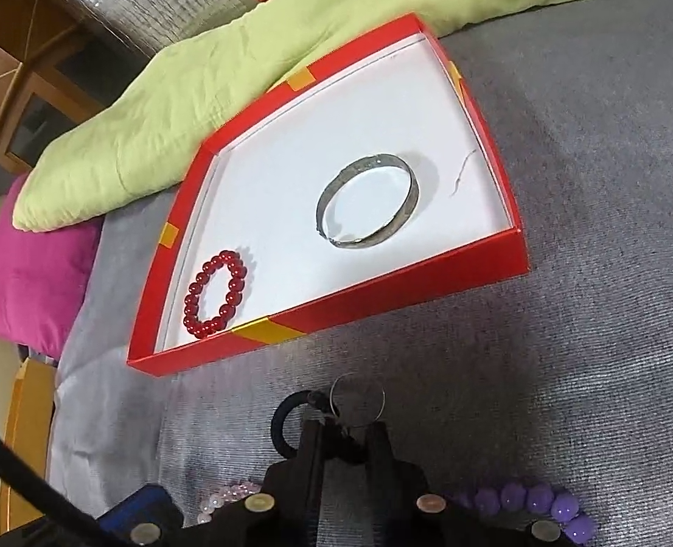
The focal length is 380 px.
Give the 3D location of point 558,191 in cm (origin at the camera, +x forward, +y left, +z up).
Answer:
(15.0, -10.2, 4.2)

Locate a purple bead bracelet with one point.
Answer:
(533, 498)

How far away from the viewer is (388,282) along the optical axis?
0.144 m

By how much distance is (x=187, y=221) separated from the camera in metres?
0.337

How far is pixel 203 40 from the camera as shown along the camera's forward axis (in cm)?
52.0

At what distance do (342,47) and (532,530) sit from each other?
0.360m

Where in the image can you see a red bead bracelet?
[214, 294]

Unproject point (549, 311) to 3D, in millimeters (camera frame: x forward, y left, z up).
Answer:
(126, -82, -12)

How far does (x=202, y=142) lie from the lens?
38.2 cm

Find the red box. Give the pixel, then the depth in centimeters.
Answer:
(393, 284), 14.7 centimeters

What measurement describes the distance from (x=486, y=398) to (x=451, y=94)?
194 mm

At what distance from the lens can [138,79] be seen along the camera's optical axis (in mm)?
589

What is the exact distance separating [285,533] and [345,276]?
0.136 m

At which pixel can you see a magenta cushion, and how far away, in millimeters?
[30, 269], 472 millimeters

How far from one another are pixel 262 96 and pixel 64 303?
0.432 m

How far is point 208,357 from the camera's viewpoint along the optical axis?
0.215 m

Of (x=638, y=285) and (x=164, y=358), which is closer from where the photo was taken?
(x=638, y=285)

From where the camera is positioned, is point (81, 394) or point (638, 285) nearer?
point (638, 285)

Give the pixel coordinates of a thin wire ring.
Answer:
[361, 395]

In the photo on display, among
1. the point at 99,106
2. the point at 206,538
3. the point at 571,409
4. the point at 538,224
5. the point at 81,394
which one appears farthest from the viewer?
the point at 99,106

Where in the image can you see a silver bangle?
(366, 203)

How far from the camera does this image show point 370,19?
0.284m

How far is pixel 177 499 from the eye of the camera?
18.4 centimetres
